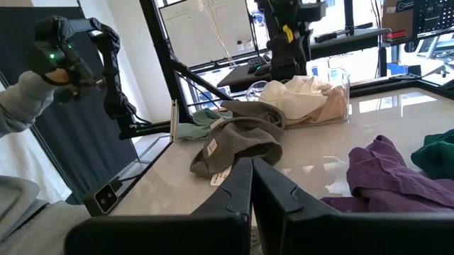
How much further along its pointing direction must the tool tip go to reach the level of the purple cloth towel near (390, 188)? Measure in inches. Around 4.1 inches to go.
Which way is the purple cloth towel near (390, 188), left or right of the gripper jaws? I'm going with right.
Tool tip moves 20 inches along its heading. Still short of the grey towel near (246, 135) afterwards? no
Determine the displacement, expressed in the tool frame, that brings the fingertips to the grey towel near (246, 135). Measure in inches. Move the gripper 0.7 inches right, 4.6 inches down and 12.8 inches forward.
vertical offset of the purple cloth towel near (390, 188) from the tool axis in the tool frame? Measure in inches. It's 3.4 inches down in the gripper's frame.
